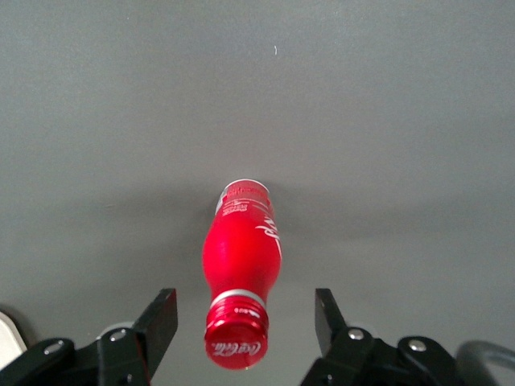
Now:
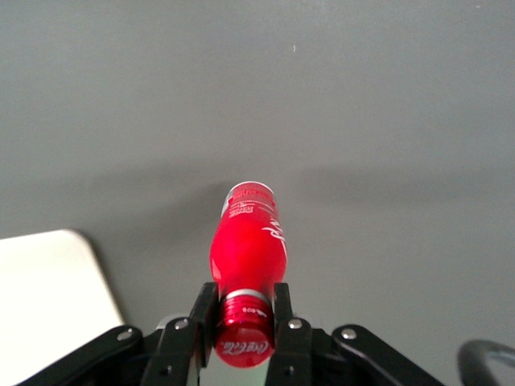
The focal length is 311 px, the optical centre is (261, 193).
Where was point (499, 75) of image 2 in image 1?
out of view
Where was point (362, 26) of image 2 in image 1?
[366, 12]
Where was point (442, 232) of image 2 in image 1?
[490, 280]
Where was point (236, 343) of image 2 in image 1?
moved
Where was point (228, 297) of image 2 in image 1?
moved
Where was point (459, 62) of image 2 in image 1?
[502, 54]
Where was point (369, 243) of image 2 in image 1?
[392, 298]
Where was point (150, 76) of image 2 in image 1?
[88, 92]
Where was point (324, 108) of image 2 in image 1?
[322, 123]
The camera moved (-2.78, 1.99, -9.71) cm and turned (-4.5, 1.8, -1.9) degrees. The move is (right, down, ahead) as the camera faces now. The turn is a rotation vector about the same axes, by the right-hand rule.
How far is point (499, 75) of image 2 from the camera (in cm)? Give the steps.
In image 1: out of view, so can't triangulate
Depth by eye ≈ 36.0 cm
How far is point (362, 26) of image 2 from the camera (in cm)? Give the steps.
In image 1: (366, 12)
Lens distortion: small
Without the rotation = (366, 12) rotated by (4.5, -1.8, 1.9) degrees = (367, -16)
Disparity in y = -16 - 26 = -42 px
Pixels from centre = -16 - 193 = -209 px
Depth = (focal length × move down - pixels from centre × move ahead) / disparity = (311 × 1.99 - (-209) × (-9.71)) / (-42) = (618.89 - 2029.39) / (-42) = -1410.5 / (-42) = 33.6 cm
